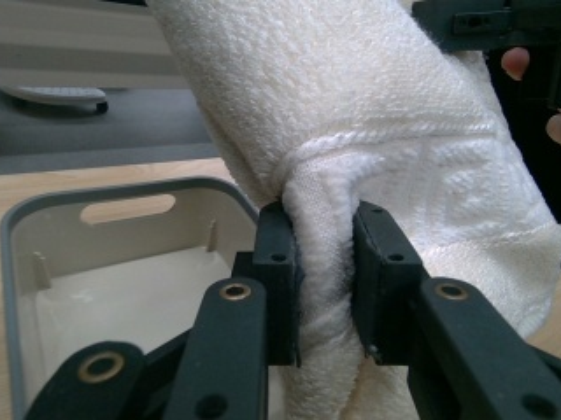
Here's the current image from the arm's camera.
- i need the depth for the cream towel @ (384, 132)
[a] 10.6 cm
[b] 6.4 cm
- a
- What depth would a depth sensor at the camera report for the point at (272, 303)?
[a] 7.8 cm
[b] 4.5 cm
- a
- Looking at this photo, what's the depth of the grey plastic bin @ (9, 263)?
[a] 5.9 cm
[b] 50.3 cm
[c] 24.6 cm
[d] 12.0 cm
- c
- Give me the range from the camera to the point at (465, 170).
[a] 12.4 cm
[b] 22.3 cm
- a
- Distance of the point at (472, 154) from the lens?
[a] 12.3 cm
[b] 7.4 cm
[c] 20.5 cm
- a
